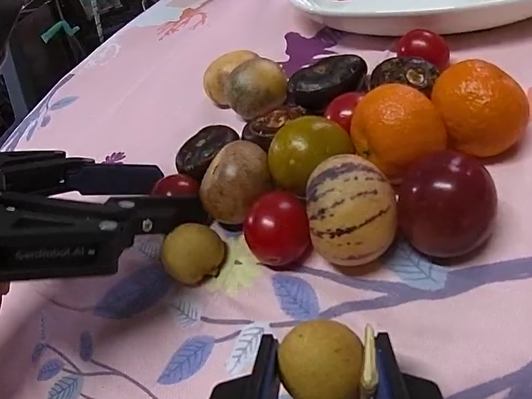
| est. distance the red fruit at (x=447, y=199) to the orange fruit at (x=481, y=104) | 5.5cm |
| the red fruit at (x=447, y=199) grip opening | 3.6cm |
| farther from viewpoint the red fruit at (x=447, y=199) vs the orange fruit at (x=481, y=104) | the orange fruit |
